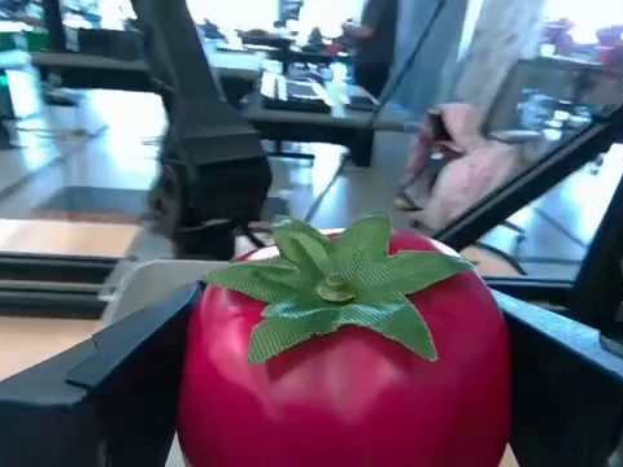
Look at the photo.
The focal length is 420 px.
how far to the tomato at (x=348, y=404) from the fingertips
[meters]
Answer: The tomato at (x=348, y=404) is 0.050 m away.
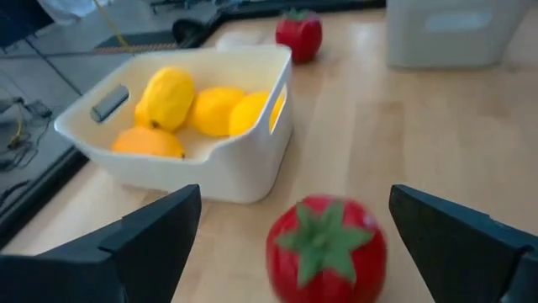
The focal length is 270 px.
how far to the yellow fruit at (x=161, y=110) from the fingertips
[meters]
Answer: The yellow fruit at (x=161, y=110) is 0.195 m away.
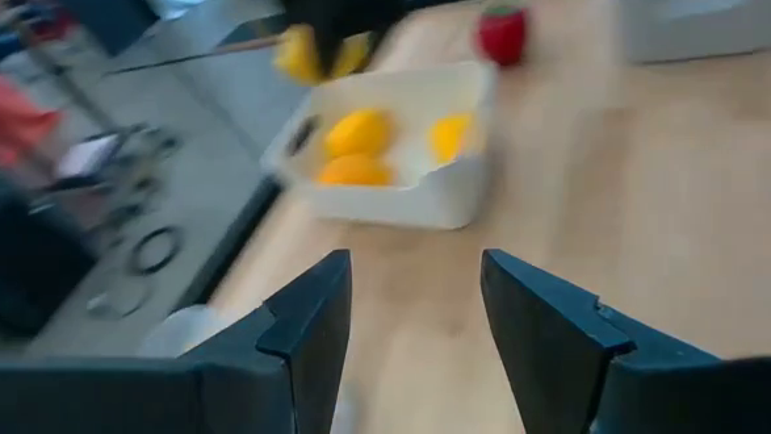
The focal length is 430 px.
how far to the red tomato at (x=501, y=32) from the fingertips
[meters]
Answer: The red tomato at (x=501, y=32) is 0.432 m away.
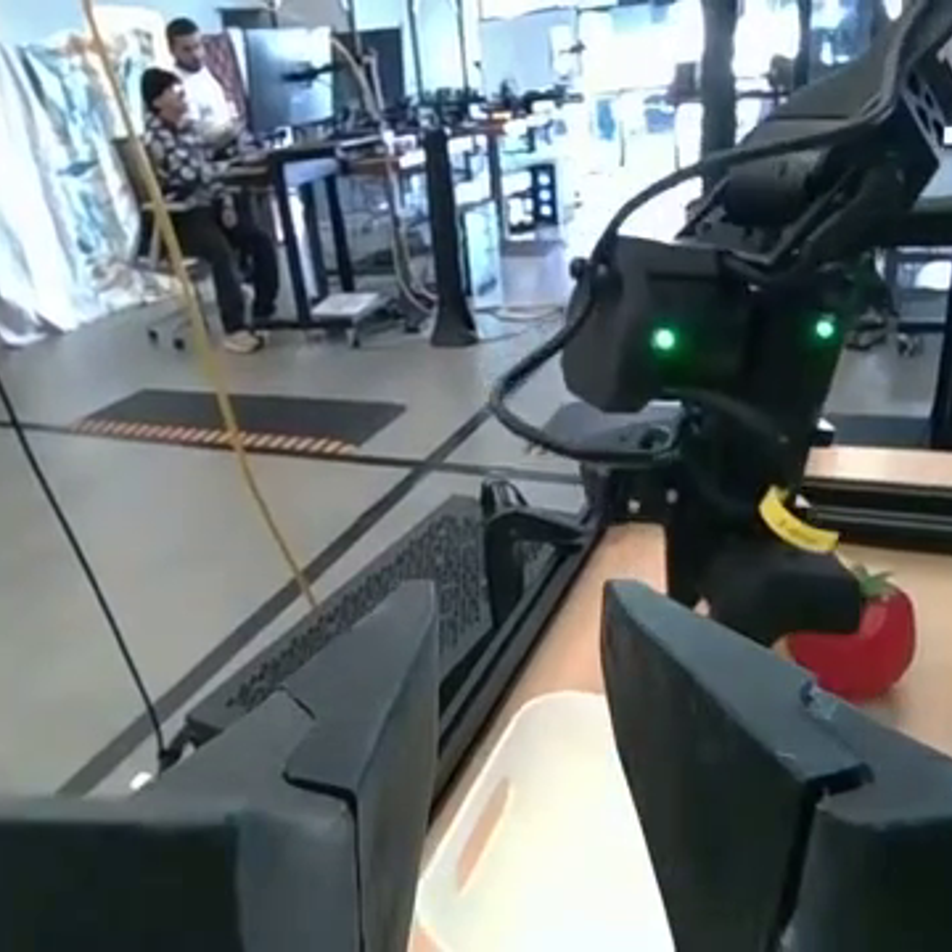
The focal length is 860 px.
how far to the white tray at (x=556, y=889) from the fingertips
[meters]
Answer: The white tray at (x=556, y=889) is 0.319 m away.
